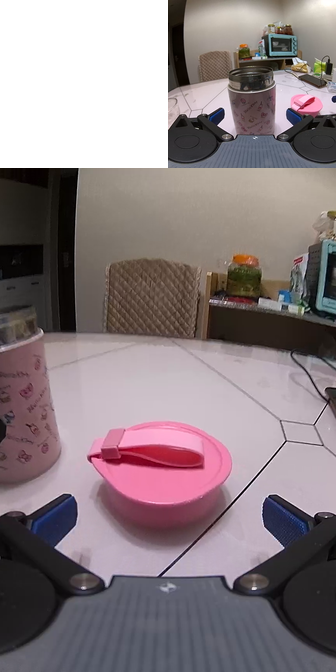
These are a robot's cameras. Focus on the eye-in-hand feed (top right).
As the crow flies, the point at (264,54) to the pink Hello Kitty bottle located at (253,103) is 113 centimetres.
In this photo, of the point at (264,54) and the pink Hello Kitty bottle located at (253,103), the more distant one is the point at (264,54).
The straight-line distance between the point at (245,36) and the point at (273,129) is 133 centimetres.
The z-distance from the camera to the point at (245,36) is 125 centimetres.
From the viewpoint of this photo, the point at (221,7) is 102 centimetres away.
